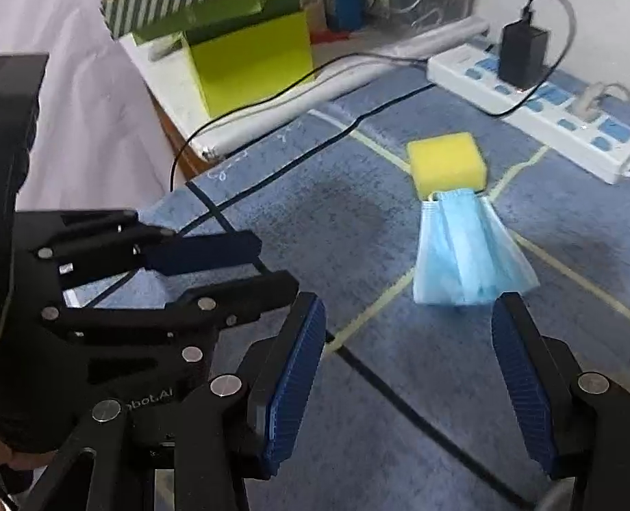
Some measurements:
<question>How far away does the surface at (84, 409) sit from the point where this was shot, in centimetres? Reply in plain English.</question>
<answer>The surface at (84, 409) is at a depth of 10 centimetres.</answer>
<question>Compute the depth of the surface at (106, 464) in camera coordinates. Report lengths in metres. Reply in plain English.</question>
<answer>The surface at (106, 464) appears at a camera distance of 0.06 metres.</answer>
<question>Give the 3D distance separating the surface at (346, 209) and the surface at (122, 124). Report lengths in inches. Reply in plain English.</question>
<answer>The vector from the surface at (346, 209) to the surface at (122, 124) has a length of 38 inches.</answer>
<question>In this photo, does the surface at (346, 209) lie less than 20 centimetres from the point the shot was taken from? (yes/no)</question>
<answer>no</answer>
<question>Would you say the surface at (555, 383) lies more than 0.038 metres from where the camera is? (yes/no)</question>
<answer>yes</answer>
